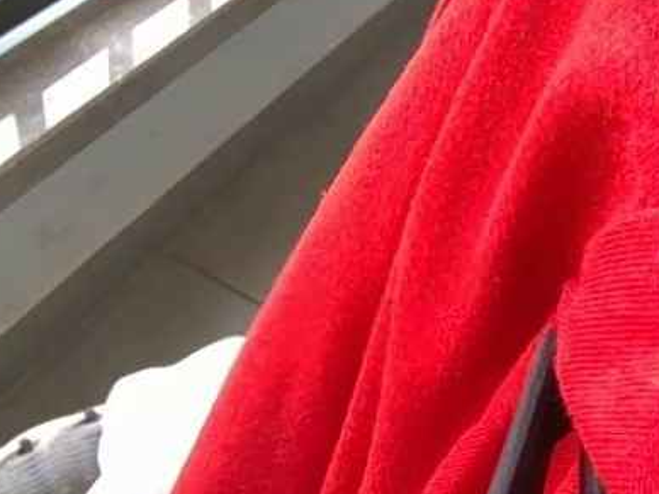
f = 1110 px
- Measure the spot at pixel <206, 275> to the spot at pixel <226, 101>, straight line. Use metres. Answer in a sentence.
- It comes to 0.19 m.
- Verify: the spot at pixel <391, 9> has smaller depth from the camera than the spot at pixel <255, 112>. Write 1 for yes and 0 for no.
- 0
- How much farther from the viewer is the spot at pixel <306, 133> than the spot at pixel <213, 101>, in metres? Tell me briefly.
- Looks like 0.19 m.
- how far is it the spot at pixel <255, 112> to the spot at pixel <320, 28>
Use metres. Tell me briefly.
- Approximately 0.14 m.
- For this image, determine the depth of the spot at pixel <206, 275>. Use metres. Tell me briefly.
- Approximately 1.28 m.
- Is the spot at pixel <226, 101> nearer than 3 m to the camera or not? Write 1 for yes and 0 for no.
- 1
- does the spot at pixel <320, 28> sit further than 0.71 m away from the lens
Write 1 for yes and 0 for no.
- 1
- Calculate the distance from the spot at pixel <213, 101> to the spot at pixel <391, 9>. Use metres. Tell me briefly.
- Just about 0.40 m.
